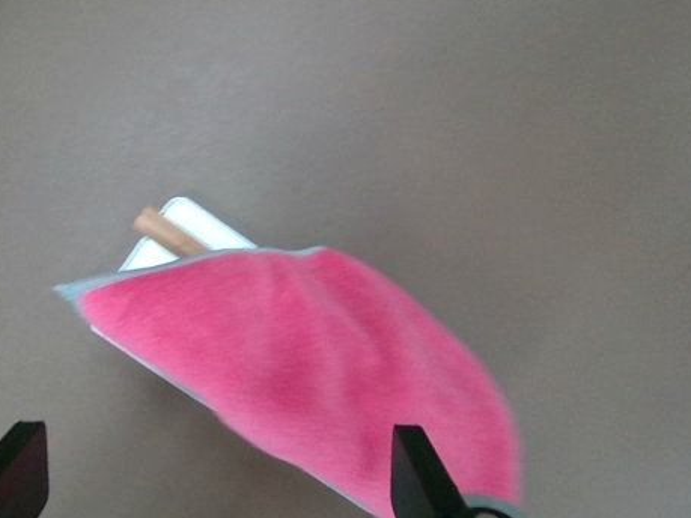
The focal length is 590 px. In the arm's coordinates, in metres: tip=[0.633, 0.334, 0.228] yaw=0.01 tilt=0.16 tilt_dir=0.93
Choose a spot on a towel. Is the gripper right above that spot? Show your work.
Towel: at (306, 348)
Spot straight below the gripper: (216, 364)
Gap right in the picture ~ 0.042 m
Gap up in the picture ~ 0.003 m
Picture right, in the arm's axes = (cos(yaw), sin(yaw)) = (cos(0.01), sin(0.01)) = (1.000, 0.010)
Picture up, in the arm's axes = (-sin(yaw), cos(yaw)) = (-0.010, 1.000)
Move = gap right * picture right + gap up * picture up = 0.042 * (1.000, 0.010) + 0.003 * (-0.010, 1.000) = (0.042, 0.003) m
Target = tip + move = (0.633, 0.334) + (0.042, 0.003) = (0.675, 0.337) m
Length of the move = sqrt(0.042**2 + 0.003**2) = 0.042 m
Lined up (within 0.02 m)? 0.042 >= 0.02, so no
